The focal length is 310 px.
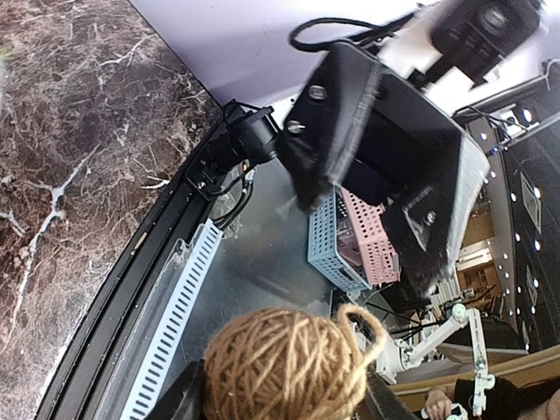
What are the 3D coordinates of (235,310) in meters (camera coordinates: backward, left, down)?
(-0.479, 0.072, 0.164)

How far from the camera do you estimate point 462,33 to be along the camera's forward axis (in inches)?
4.21

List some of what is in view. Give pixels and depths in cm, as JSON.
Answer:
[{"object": "ball", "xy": [283, 368], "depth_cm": 7.2}]

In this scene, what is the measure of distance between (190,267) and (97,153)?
0.212 metres

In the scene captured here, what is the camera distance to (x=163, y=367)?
1.093 feet

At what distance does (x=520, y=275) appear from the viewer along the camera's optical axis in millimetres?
4574

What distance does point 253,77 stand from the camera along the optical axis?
0.658m

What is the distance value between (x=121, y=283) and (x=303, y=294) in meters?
0.422

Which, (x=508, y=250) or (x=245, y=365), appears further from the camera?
(x=508, y=250)

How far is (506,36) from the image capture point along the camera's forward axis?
0.094 metres

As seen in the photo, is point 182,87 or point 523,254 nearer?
point 182,87

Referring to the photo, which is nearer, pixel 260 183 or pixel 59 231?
pixel 59 231

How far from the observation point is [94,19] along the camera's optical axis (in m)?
0.405

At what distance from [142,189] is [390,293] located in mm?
3516

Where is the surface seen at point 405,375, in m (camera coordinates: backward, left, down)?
(-2.387, -1.169, 1.521)

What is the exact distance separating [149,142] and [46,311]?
29.7 cm

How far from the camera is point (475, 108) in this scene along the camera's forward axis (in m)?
0.582

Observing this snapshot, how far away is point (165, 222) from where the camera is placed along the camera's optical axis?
16.70 inches
